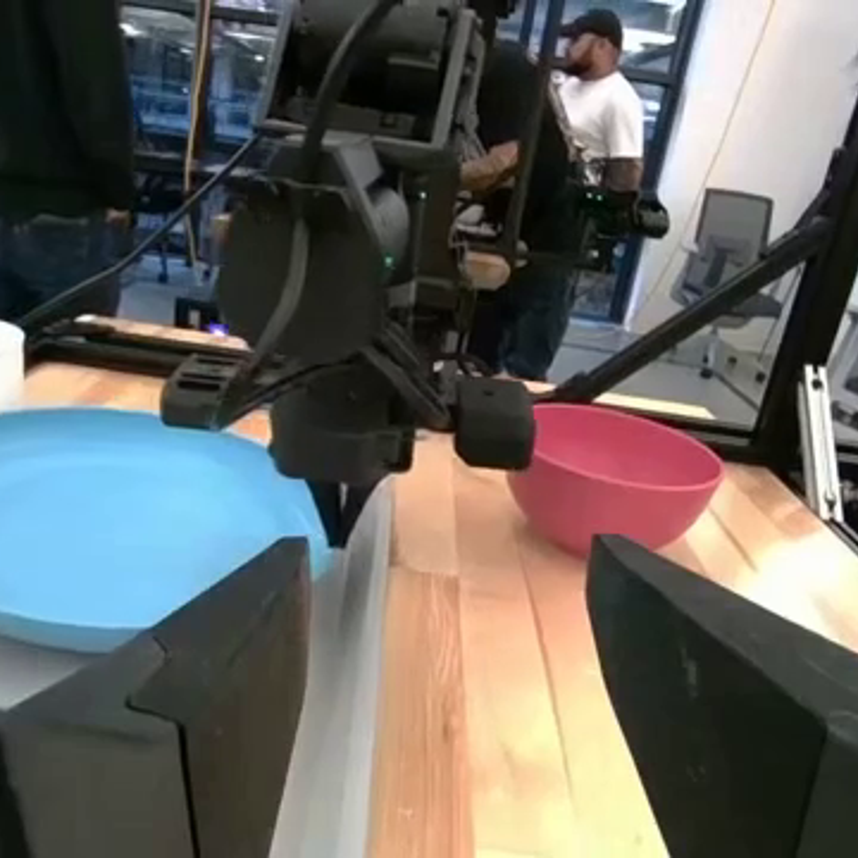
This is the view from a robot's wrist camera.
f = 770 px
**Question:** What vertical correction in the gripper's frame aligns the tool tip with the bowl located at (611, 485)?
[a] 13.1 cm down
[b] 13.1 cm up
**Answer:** [a]

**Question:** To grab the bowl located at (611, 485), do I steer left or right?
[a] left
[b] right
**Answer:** [b]

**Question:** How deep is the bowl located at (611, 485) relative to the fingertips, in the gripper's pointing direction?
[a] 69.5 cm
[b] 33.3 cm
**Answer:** [b]

